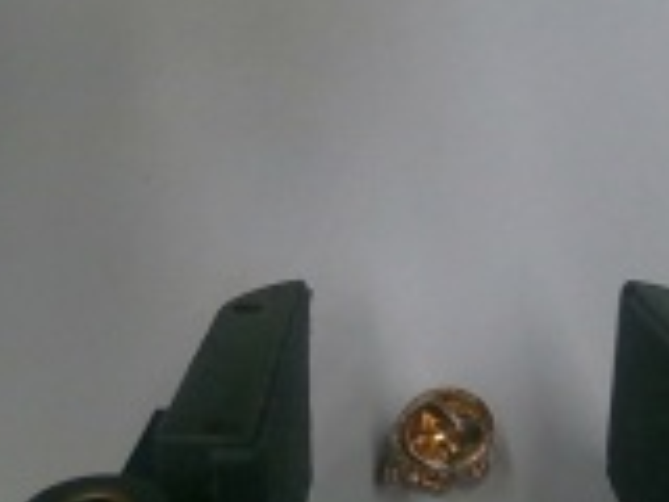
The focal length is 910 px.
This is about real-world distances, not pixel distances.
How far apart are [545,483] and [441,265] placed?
1.35 inches

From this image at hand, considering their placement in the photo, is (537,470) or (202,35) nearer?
(537,470)

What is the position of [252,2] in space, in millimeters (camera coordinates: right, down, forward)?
(-14, -44, 163)

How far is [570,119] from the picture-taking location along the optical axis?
142 millimetres

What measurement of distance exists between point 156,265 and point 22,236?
0.022 metres

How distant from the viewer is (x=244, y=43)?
0.157 m

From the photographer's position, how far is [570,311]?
12.1cm

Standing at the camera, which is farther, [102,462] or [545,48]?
[545,48]

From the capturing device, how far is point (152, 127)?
147 millimetres

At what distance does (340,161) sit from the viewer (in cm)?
14.0

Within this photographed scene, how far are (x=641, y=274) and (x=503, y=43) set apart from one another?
50mm

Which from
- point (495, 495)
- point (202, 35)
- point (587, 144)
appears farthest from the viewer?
point (202, 35)

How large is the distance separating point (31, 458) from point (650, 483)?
2.94 inches

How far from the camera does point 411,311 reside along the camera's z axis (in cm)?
12.3

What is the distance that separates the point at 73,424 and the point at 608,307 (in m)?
0.072

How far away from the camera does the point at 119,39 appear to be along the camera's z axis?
0.160 metres

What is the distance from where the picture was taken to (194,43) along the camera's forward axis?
0.158 m

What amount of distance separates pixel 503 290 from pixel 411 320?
1.3 cm

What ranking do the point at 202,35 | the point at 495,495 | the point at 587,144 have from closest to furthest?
the point at 495,495
the point at 587,144
the point at 202,35

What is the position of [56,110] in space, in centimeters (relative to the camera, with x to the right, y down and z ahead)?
(-4.5, -2.3, 15.1)

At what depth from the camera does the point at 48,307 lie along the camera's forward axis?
0.419 feet

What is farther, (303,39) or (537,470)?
(303,39)

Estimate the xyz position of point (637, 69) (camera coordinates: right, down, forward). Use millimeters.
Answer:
(49, -29, 148)
